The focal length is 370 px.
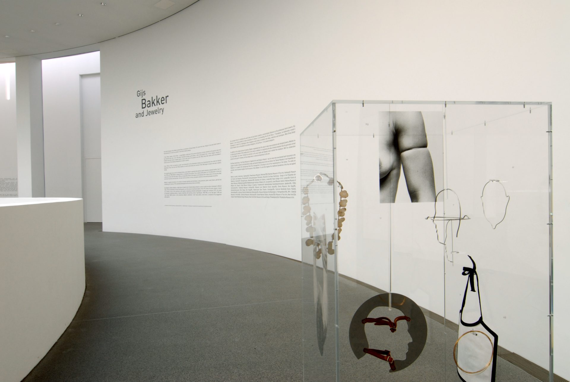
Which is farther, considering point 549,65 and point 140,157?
point 140,157

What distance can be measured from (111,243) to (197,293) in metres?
4.30

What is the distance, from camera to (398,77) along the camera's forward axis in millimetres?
3504

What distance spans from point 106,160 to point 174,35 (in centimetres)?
370

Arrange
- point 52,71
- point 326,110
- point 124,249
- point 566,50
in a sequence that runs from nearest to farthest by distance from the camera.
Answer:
point 326,110 → point 566,50 → point 124,249 → point 52,71

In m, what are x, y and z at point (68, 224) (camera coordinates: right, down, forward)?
(-1.76, 0.27, 3.03)

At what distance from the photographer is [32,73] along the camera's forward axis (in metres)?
10.8

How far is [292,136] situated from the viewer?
17.6 ft

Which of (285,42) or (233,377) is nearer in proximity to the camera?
(233,377)

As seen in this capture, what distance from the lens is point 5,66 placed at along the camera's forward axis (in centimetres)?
1219

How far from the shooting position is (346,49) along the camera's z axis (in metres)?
4.36

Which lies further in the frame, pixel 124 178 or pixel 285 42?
pixel 124 178

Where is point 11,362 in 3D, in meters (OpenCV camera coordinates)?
(-1.36, 0.85, 1.85)

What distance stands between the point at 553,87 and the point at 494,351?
1.45m

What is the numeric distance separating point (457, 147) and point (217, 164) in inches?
229

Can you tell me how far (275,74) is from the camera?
571 centimetres

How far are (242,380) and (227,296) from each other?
1646 mm

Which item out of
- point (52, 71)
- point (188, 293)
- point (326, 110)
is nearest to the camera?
point (326, 110)

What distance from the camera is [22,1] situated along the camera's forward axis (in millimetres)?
7680

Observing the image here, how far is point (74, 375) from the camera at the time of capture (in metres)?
2.12

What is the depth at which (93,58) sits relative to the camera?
11.7 meters

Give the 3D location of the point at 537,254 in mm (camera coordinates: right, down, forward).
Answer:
(1048, 264, 1541)

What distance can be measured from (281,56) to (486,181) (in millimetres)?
4583
